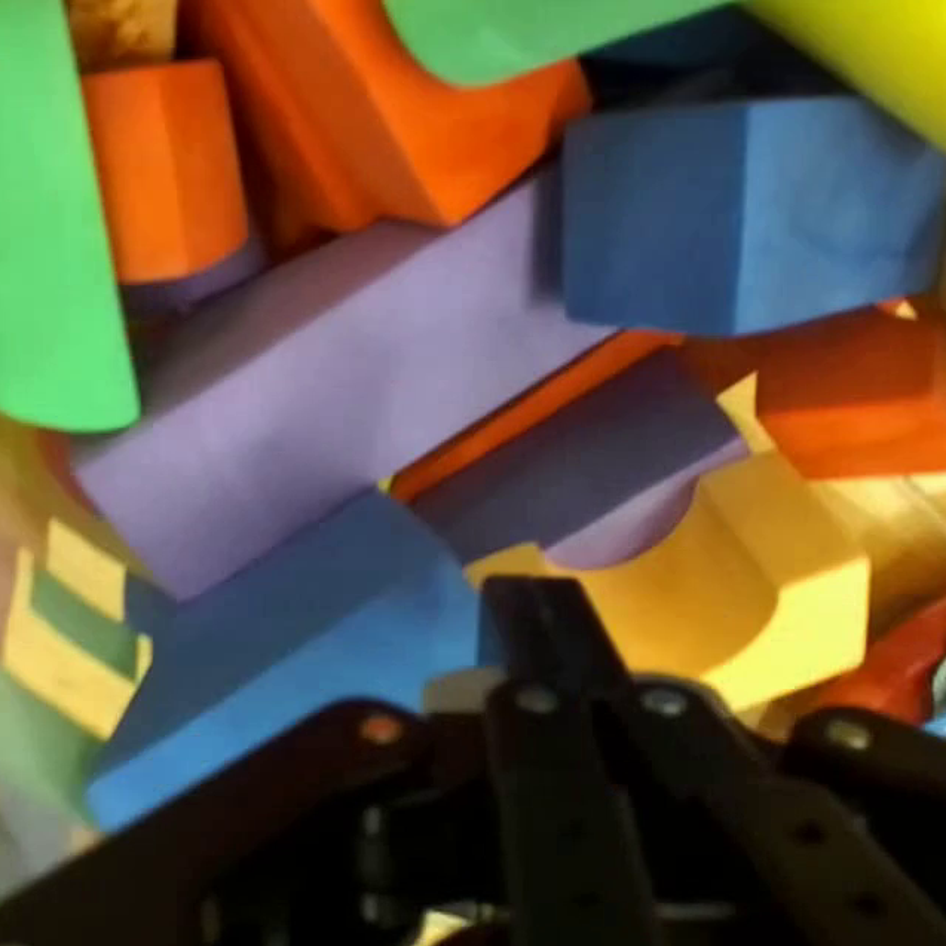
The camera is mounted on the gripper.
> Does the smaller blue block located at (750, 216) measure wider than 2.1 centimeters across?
Yes
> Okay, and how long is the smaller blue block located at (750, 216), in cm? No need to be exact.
7 centimeters
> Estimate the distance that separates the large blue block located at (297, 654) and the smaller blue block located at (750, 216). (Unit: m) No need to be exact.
0.11 meters
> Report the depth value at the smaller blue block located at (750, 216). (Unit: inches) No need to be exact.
7 inches
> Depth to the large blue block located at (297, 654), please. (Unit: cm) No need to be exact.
19 centimeters
